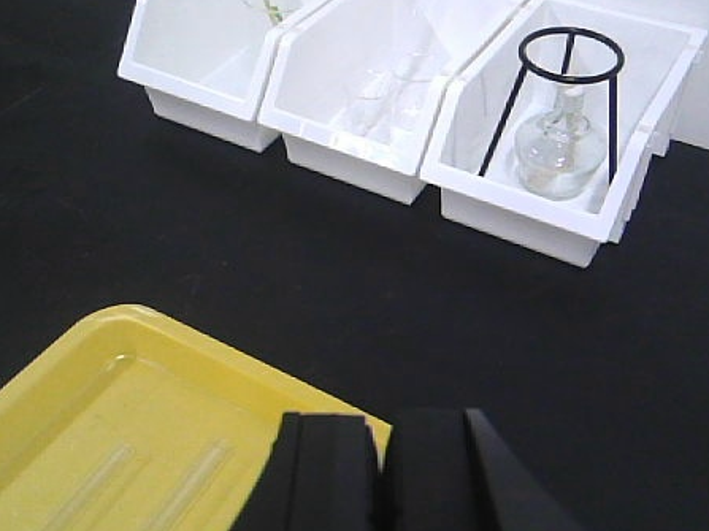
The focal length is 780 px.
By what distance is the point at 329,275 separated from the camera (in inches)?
24.18

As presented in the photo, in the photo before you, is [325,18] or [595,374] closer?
[595,374]

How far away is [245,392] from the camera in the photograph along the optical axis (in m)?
0.515

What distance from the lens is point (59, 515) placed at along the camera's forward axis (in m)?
0.475

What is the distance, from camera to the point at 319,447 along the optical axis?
10.5 cm

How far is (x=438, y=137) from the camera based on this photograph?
606mm

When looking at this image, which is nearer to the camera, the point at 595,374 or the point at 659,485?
the point at 659,485

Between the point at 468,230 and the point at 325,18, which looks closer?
the point at 468,230

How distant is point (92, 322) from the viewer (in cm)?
54.2

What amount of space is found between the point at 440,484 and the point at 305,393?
0.401 meters

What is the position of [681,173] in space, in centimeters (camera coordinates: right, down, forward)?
(29.4, -8.3, 69.9)

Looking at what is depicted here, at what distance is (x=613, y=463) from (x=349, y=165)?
324mm

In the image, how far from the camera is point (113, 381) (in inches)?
21.38

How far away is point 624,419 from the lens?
0.515 meters

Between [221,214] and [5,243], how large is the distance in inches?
6.81

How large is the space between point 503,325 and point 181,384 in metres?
0.233

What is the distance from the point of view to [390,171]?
649 millimetres

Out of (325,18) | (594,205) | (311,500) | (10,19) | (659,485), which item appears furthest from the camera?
(10,19)

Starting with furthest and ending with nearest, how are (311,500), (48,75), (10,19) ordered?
1. (10,19)
2. (48,75)
3. (311,500)

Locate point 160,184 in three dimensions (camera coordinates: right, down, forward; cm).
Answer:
(-17.1, -7.2, 70.2)

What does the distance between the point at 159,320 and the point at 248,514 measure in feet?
1.528

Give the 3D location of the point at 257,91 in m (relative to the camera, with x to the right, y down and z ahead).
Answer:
(-0.082, -0.149, 0.671)

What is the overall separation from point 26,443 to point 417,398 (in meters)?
0.251
